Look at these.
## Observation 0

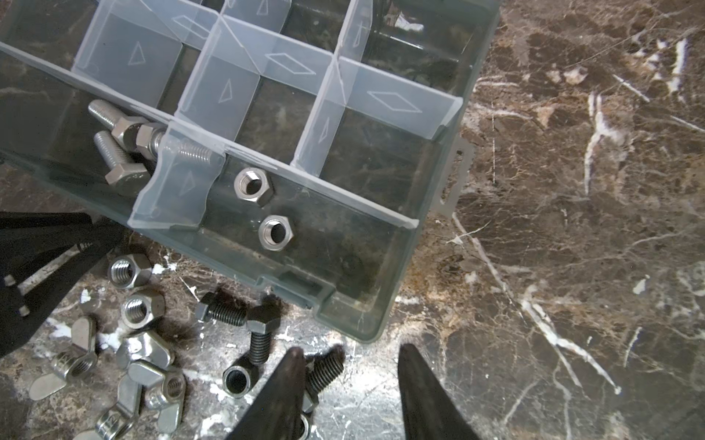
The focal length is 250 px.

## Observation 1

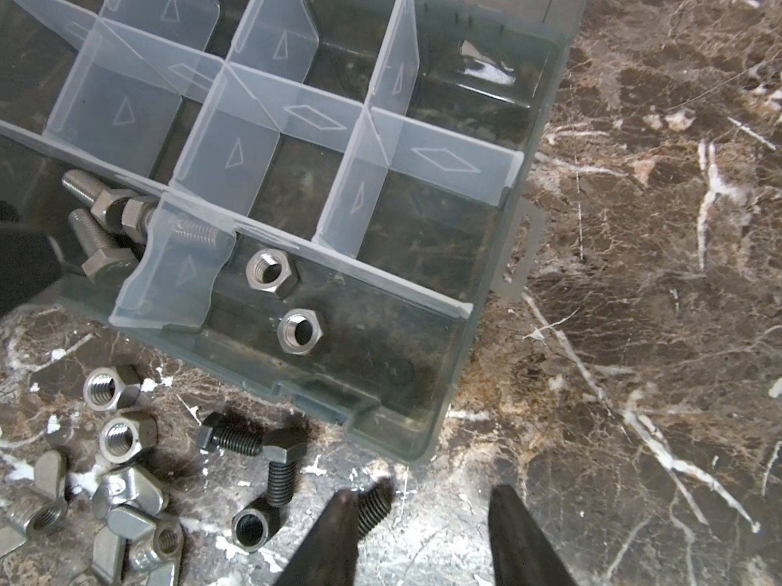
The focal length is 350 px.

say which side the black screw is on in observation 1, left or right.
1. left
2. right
1

